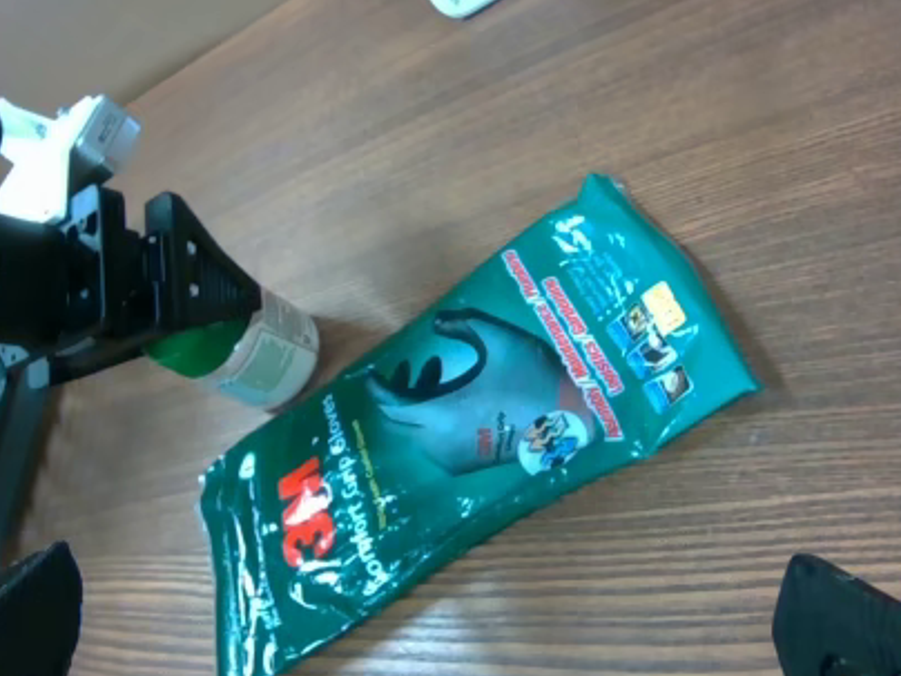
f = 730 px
Input: lateral offset of the green pouch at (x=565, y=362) from the end effector's fingertips. Roughly is fine.
Output: 6 cm right
Input: Give the depth of the green pouch relative to the camera. Roughly is fine.
Output: ~32 cm
